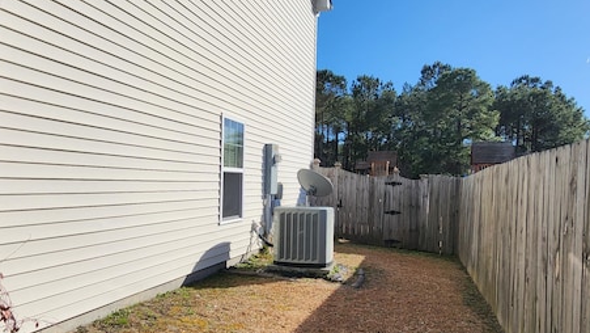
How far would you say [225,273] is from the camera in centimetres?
661

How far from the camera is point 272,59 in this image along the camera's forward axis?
8.72 m

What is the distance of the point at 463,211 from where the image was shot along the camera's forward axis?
8947mm

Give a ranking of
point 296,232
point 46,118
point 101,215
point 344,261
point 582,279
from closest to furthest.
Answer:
point 582,279 → point 46,118 → point 101,215 → point 296,232 → point 344,261

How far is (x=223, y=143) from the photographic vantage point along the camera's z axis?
6.63 m

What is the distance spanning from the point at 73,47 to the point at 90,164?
106 centimetres

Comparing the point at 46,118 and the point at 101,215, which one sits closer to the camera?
the point at 46,118

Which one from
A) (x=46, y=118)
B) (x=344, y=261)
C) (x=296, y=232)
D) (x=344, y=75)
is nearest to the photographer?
(x=46, y=118)

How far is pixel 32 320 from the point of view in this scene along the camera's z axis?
3309mm

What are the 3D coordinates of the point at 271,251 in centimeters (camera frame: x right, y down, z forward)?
(-46, 162, 827)

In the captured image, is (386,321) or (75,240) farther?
(386,321)

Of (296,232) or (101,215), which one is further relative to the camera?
(296,232)

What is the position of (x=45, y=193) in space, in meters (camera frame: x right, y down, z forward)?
(-2.09, 0.22, 3.53)

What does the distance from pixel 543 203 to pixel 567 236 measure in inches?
24.8

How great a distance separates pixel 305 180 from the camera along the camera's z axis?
8.44 meters

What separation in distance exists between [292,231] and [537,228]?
12.7ft

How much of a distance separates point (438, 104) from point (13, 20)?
33.6 meters

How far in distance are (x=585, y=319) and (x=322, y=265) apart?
4.61 meters

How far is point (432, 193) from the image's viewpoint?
35.3 feet

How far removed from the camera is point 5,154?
3175mm

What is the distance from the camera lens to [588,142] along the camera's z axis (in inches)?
102

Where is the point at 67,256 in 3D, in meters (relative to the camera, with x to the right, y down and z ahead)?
(-2.04, 0.80, 3.75)

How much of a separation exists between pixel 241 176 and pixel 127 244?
2920mm
